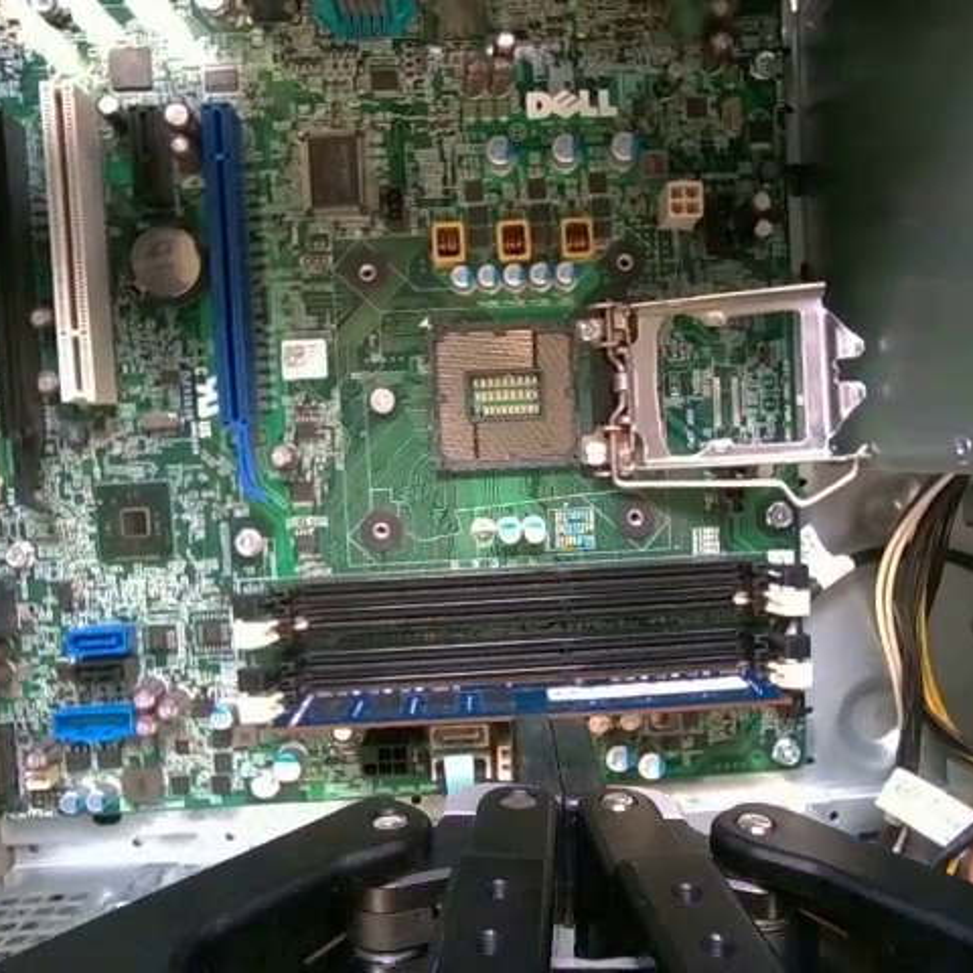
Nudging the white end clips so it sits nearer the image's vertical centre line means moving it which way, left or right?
left
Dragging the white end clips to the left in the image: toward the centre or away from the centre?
toward the centre
